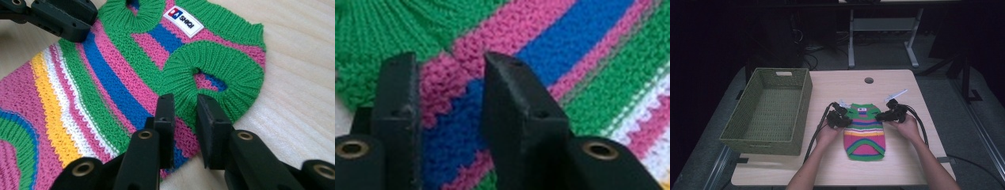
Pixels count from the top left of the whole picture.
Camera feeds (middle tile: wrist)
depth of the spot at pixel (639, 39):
12 centimetres.
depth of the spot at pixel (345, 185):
6 centimetres.
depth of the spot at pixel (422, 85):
10 centimetres.
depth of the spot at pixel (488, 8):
11 centimetres.
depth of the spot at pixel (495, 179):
10 centimetres.
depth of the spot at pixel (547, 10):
11 centimetres.
